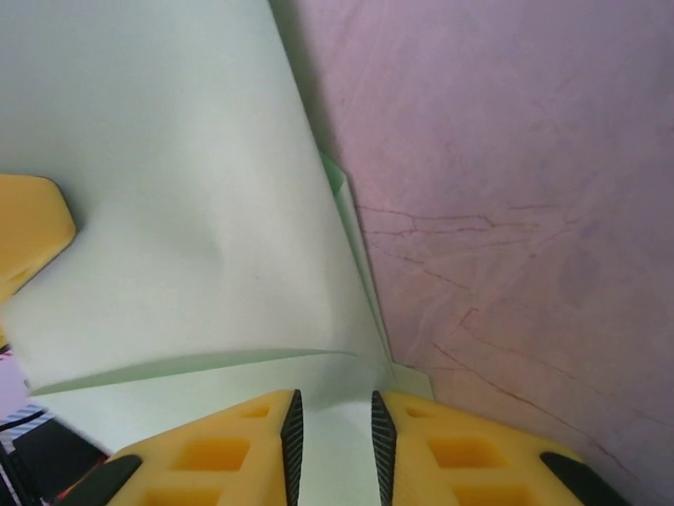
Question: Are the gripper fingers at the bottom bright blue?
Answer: No, they're yellow with black tips.

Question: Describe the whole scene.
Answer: A folded, pale-green sheet covers much of the left side, resting on a pinkish-purple surface with reddish, vein-like lines. Two yellow gripper fingers with black ridged tips reach in from the bottom, and another yellow object shows at the left edge. Some dark and striped items are partly visible in the bottom left corner.

Question: distance camera the surface at 497,18
Answer in mm.
Answer: 49 mm

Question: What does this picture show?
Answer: It shows two yellow gripper fingers with ridged black tips over folded pale-green sheet material on a pinkish, marbled surface.

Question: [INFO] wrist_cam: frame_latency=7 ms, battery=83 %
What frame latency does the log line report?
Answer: 7 ms

Question: Tell me the distance from the viewpoint to the surface at 437,163. Answer in mm.
Answer: 62 mm

Question: I'm trying to tell which is farther from the camera, the point at 190,211 or the surface at 70,478.
Answer: the surface at 70,478

